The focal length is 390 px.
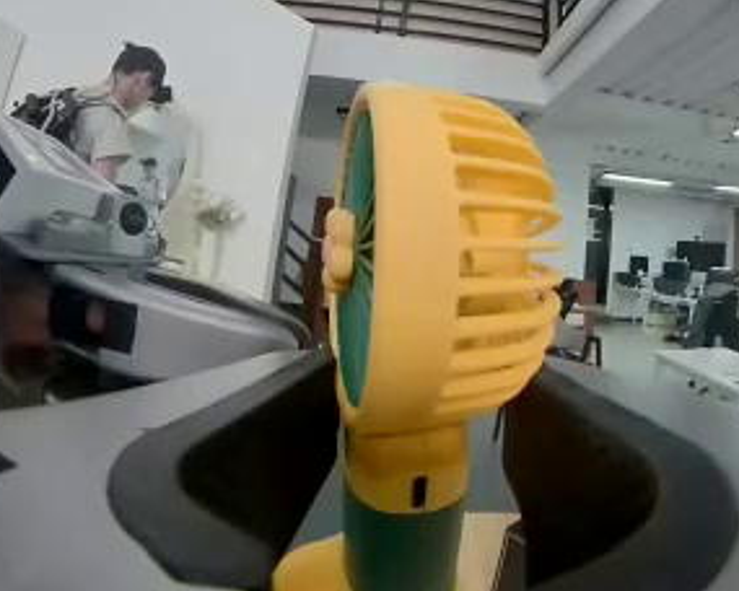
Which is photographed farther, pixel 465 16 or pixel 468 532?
pixel 465 16

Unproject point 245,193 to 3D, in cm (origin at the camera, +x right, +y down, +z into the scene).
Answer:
(-57.8, -44.4, 173.4)

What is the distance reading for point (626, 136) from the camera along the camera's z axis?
3757mm

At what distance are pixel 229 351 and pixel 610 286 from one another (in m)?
5.624

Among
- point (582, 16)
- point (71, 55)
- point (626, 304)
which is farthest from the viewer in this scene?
point (626, 304)

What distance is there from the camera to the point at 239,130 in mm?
1691

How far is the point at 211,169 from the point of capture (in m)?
1.717

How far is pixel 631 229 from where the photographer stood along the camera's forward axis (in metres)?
4.528

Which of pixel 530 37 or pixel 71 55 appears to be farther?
pixel 530 37

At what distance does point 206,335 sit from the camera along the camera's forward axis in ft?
0.491

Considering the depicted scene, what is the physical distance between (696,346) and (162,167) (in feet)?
14.303

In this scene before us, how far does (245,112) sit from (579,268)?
389.8cm

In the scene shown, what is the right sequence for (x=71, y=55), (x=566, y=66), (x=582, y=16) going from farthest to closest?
(x=566, y=66) > (x=582, y=16) > (x=71, y=55)

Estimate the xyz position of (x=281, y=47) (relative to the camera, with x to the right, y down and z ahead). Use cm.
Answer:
(-46.6, -116.1, 162.9)

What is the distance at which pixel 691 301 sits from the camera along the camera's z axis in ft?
13.871

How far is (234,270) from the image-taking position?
1782 millimetres

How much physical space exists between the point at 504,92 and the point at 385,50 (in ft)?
3.708

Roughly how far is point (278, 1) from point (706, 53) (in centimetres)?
376.7

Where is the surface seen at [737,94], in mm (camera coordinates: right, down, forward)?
(3211, -1518, 2198)

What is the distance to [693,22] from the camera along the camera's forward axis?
1504 mm

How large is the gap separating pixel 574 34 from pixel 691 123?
198.2 cm

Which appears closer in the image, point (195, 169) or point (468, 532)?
point (468, 532)

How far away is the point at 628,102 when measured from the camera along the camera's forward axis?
2.835 m
